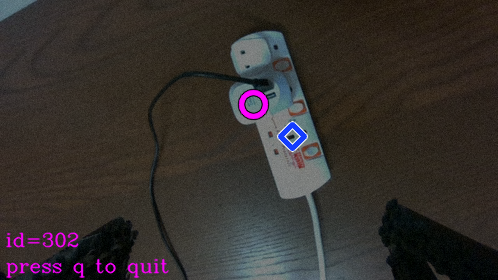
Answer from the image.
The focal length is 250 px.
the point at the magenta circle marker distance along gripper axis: 19.6cm
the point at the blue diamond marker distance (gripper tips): 21.6cm
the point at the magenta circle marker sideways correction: Right 0.6cm
